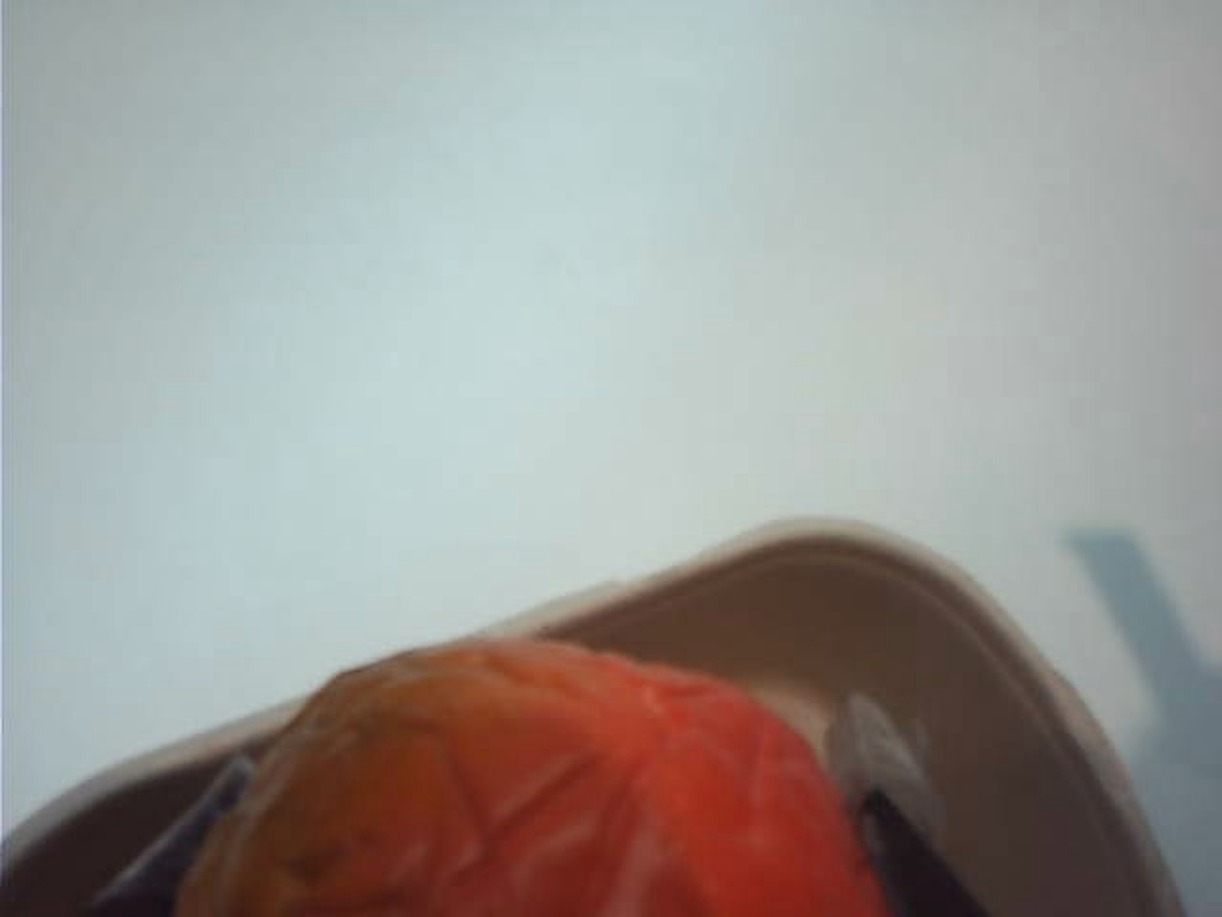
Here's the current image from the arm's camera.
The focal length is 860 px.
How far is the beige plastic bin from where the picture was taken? ~16.2cm
